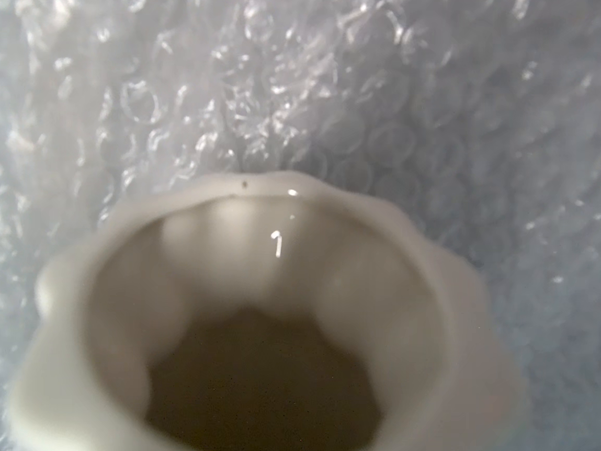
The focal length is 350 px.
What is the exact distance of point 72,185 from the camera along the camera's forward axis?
7.8cm

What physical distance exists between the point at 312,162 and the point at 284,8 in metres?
0.033

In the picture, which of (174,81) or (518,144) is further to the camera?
(518,144)

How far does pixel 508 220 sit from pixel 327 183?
0.173 ft

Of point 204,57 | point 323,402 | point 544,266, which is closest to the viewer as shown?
point 204,57

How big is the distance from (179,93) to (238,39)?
0.017 metres

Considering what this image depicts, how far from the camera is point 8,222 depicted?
3.07 inches

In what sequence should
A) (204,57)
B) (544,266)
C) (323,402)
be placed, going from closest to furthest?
(204,57) → (323,402) → (544,266)

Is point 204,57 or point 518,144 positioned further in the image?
point 518,144

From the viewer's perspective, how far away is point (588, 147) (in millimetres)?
104

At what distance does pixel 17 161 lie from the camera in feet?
0.238

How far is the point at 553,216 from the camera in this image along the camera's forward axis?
11.2 centimetres

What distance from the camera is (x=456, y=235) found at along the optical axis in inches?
4.25

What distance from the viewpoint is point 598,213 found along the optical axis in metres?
0.114

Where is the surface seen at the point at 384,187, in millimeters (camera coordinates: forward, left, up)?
(96, -21, 10)

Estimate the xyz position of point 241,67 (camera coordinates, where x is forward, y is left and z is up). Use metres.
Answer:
(0.075, 0.013, 0.033)

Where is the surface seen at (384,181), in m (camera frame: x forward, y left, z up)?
(0.096, -0.021, 0.011)

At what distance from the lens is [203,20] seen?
69mm

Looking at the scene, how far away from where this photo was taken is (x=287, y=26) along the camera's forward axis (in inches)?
2.91

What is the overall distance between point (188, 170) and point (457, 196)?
71 mm

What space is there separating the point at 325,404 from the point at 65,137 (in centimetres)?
8.7

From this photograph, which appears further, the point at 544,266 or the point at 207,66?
the point at 544,266
